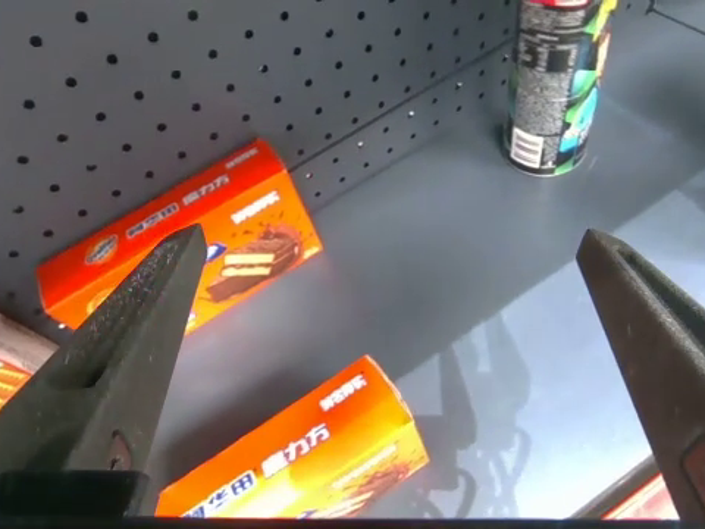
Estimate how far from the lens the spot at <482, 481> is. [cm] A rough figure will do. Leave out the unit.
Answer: 28
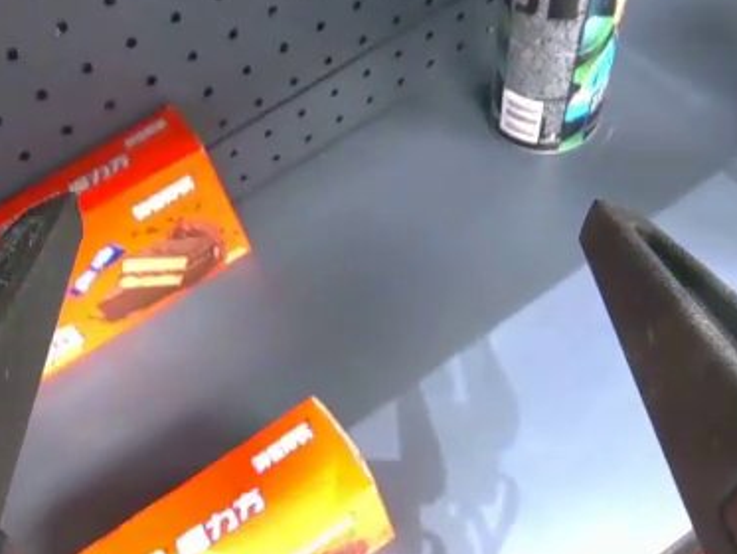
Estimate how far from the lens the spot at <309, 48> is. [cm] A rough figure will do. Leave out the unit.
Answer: 37
